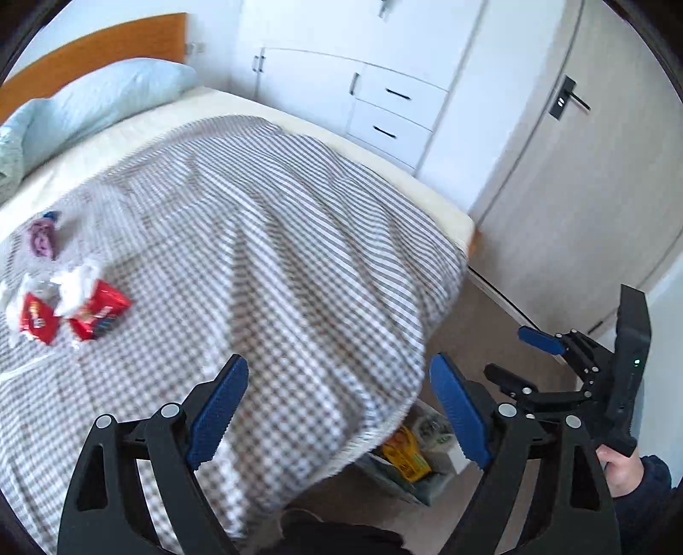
In camera coordinates, the bed near (265, 239) has a depth of 0.370 metres.
Of pixel (403, 96) and pixel (144, 329), the one sitting further away is pixel (403, 96).
Measured in 3D, the distance from pixel (336, 484) to pixel (403, 96) is 1.409 metres.
The camera is separated from pixel (354, 300) by 0.353 metres.
